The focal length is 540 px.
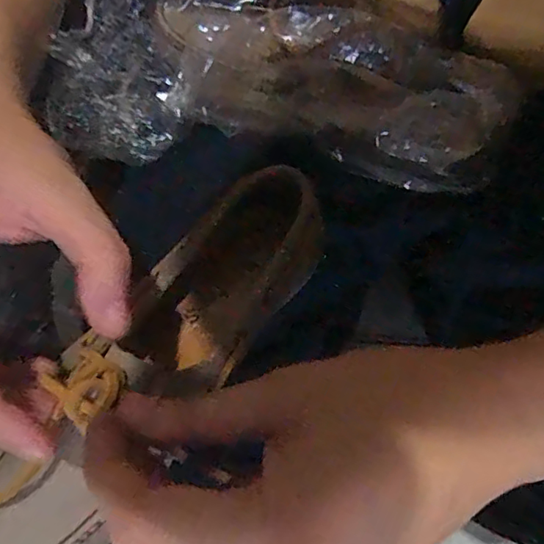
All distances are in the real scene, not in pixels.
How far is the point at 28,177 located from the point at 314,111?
0.666 ft

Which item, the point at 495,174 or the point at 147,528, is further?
the point at 495,174

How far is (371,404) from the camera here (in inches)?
6.94

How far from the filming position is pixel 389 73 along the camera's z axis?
1.130 feet

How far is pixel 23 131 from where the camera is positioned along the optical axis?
0.758ft

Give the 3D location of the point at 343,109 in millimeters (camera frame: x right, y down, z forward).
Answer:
(49, -110, 360)

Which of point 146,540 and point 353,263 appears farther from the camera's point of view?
point 353,263

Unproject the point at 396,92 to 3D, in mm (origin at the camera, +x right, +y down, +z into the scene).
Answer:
(81, -118, 349)

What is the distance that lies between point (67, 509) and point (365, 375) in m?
0.147

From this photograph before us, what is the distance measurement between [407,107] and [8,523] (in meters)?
0.316

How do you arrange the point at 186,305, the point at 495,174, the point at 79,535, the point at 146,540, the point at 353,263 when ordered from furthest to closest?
the point at 353,263 → the point at 495,174 → the point at 186,305 → the point at 79,535 → the point at 146,540

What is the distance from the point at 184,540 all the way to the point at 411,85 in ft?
0.976

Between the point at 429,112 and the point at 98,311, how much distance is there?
253mm

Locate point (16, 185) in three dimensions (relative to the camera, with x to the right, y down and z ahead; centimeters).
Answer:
(-9.9, -3.4, 21.6)

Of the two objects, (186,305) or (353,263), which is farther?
(353,263)

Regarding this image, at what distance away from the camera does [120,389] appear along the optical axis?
22.2cm

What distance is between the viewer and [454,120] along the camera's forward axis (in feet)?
1.146

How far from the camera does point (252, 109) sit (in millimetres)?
362

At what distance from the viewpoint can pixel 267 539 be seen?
150 mm

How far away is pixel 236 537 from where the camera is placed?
15.3cm

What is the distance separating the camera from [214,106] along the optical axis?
1.189ft

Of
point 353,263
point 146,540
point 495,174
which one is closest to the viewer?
point 146,540

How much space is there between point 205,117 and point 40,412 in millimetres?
223
